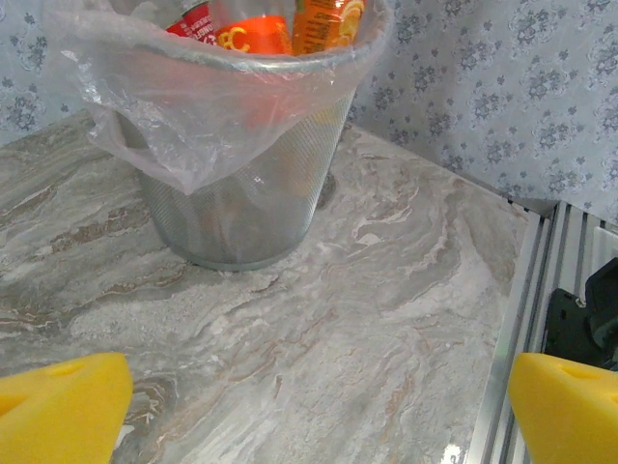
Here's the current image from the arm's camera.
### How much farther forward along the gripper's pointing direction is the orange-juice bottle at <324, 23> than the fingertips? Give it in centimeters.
~29.6 centimeters.

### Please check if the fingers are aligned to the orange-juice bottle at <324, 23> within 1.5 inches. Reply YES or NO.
NO.

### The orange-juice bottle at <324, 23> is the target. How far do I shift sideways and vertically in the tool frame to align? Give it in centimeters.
Right 0.5 centimeters, up 9.4 centimeters.

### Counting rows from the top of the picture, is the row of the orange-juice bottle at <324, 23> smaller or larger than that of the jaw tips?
Smaller.

